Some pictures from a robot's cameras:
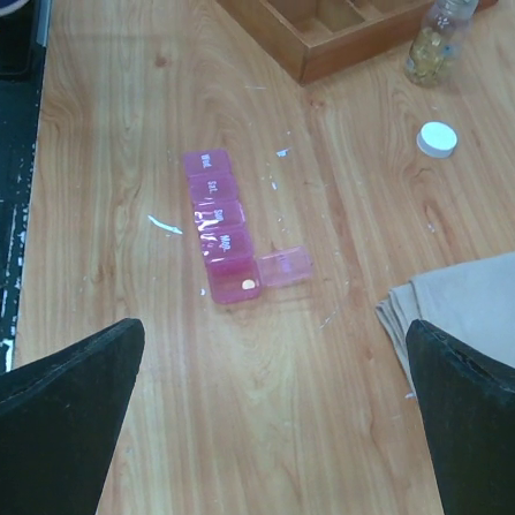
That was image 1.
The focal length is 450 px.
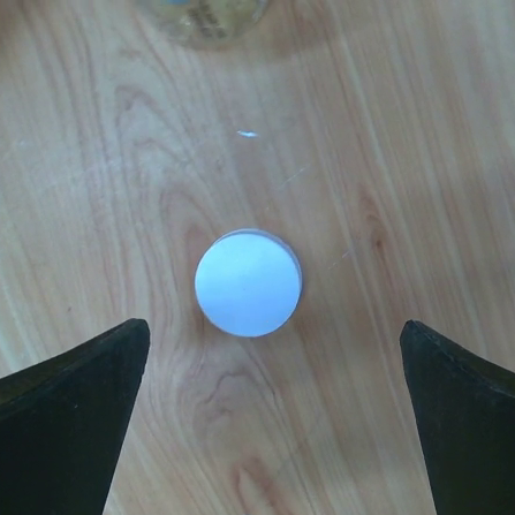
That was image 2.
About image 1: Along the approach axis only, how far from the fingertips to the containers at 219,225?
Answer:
0.184 metres
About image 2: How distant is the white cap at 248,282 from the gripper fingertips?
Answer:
0.024 metres
